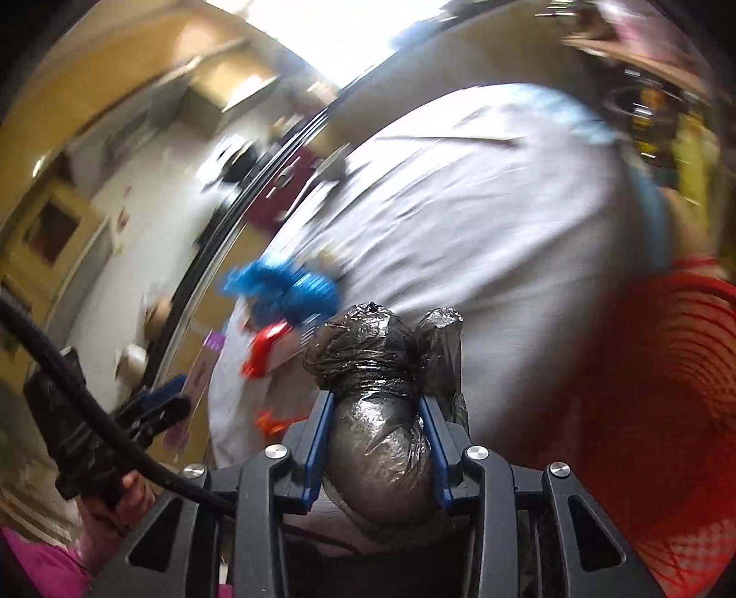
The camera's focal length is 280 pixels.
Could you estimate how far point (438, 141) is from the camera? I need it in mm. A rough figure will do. 373 millimeters.
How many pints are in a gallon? Eight pints
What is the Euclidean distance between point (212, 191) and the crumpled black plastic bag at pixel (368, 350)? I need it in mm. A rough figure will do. 1743 millimeters.
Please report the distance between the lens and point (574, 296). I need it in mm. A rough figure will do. 133 millimeters.
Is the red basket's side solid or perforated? Perforated
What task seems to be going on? Someone is using hand-held grippers to pick up or move a bundle wrapped in black plastic at a cloth-covered table.
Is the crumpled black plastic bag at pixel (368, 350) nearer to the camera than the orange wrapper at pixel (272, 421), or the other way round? The crumpled black plastic bag.
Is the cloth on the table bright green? Grey
